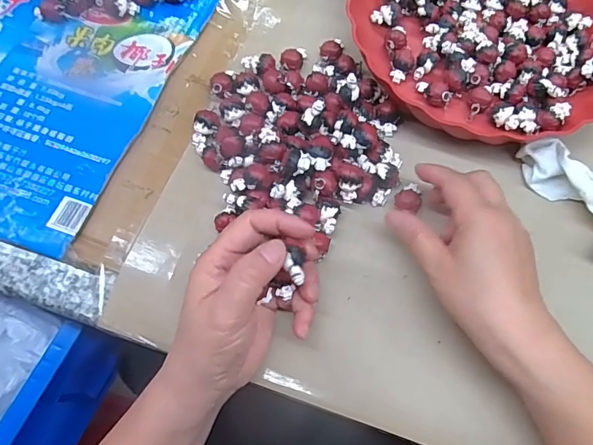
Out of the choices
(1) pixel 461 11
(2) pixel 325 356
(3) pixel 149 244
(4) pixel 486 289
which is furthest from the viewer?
(1) pixel 461 11

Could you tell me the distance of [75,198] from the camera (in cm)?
36.7

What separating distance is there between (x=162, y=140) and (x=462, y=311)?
271 mm

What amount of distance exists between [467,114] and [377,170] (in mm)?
103

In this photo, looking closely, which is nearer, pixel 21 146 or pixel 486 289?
pixel 486 289

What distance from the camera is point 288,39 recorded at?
0.421 meters

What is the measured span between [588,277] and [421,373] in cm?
14.7

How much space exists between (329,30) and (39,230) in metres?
0.294

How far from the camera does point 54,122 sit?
0.395 meters

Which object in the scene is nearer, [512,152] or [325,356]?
[325,356]

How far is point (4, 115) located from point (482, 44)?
0.408 meters

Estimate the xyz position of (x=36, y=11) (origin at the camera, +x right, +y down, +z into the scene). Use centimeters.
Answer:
(-23.3, -19.3, 43.8)

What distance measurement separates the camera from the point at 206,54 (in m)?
0.416

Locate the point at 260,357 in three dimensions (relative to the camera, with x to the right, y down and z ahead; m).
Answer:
(-0.022, 0.089, 0.307)

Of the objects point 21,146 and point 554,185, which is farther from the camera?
point 21,146

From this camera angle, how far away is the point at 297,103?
0.375 meters

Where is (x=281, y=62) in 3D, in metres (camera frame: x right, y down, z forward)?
(-0.010, -0.140, 0.395)

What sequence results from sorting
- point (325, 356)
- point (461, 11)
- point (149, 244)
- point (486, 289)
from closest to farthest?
point (486, 289)
point (325, 356)
point (149, 244)
point (461, 11)

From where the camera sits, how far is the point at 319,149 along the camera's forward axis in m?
0.338

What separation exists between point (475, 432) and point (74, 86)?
41.4cm

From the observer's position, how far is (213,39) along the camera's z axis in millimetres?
423

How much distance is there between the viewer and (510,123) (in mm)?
353

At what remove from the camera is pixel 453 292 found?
0.269 metres
